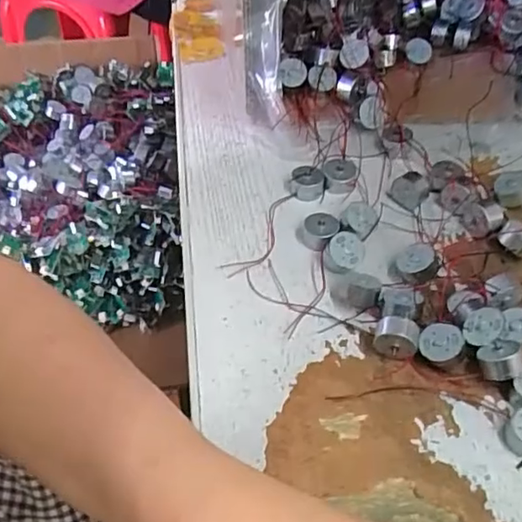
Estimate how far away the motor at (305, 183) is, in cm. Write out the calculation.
Opposite edges: (289, 183), (325, 183)
True size ≈ 2.6 cm
Size in the image = 325 - 289 = 36 px
Focal length ≈ 570 px
Distance from the camera = focal length * true size / size in the image = 570 * 2.6 / 36 = 41.2 cm
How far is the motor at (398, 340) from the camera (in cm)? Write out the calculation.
Opposite edges: (373, 337), (419, 337)
True size ≈ 2.6 cm
Size in the image = 419 - 373 = 46 px
Distance from the camera = focal length * true size / size in the image = 570 * 2.6 / 46 = 32.2 cm
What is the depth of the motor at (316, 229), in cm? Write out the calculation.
Opposite edges: (331, 214), (304, 245)
True size ≈ 2.7 cm
Size in the image = sqrt((331 - 304)^2 + (245 - 214)^2) = 41 px
Distance from the camera = focal length * true size / size in the image = 570 * 2.7 / 41 = 37.5 cm
